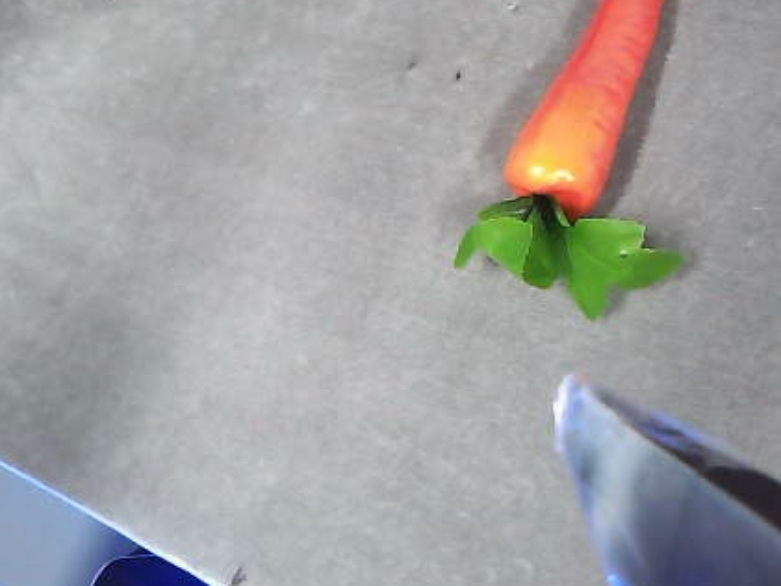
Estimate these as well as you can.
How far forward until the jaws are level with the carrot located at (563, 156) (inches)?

8.1

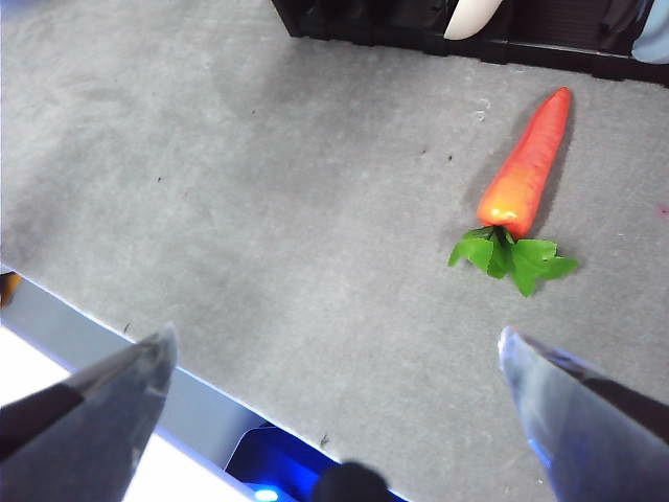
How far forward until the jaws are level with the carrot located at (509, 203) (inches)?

8.1

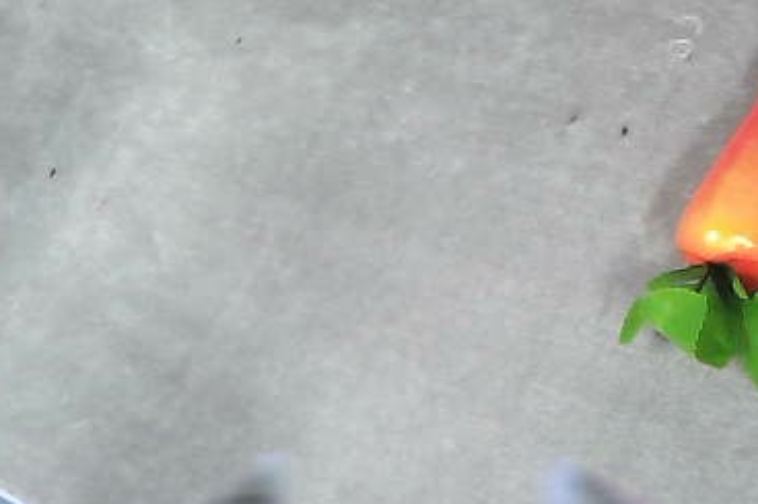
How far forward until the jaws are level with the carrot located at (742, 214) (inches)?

8.2

